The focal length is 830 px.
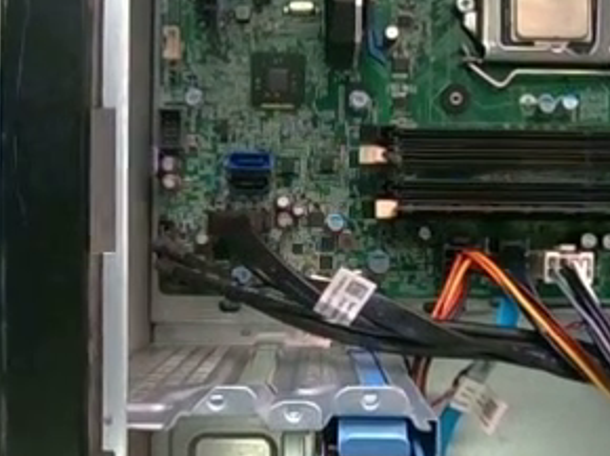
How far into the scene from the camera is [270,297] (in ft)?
0.913

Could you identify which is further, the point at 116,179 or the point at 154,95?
the point at 154,95

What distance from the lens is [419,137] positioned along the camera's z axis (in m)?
0.327

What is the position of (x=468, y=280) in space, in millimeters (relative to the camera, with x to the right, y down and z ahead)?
(59, 19, 302)

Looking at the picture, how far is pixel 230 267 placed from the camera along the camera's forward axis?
0.303m

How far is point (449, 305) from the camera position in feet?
0.956

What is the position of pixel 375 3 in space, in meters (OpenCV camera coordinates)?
(0.028, -0.090, 0.335)

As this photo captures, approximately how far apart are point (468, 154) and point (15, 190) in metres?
0.196

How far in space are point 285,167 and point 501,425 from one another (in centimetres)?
14.3

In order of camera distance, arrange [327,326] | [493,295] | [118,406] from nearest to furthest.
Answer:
[118,406] < [327,326] < [493,295]

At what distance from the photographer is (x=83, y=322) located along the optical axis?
7.03 inches

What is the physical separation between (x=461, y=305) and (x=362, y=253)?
0.051 metres

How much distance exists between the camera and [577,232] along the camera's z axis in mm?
331

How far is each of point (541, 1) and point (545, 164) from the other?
6.5cm

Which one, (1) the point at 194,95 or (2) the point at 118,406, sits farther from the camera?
(1) the point at 194,95

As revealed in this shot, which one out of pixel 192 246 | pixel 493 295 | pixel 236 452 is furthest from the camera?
pixel 236 452

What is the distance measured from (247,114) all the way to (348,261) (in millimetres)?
71

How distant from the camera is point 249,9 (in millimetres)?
332

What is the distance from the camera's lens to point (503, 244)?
32.0 cm

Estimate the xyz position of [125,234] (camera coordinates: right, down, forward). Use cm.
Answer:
(-4.0, 0.1, 18.6)

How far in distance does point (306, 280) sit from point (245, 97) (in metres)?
0.096

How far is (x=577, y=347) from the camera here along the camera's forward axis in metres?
0.280

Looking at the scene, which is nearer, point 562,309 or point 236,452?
point 562,309
